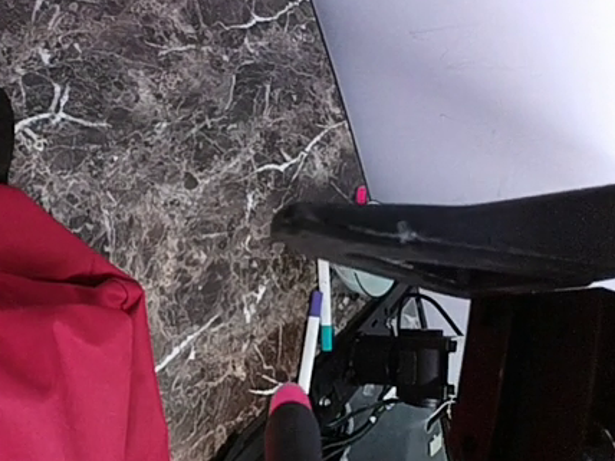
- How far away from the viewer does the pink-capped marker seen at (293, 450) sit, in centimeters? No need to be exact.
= 10
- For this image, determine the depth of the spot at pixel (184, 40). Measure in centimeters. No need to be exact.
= 43
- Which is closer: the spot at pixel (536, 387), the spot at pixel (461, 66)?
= spot at pixel (536, 387)
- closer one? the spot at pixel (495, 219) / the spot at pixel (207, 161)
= spot at pixel (495, 219)
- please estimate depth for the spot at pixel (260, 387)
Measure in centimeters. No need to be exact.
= 48
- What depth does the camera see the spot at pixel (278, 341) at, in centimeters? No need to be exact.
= 51
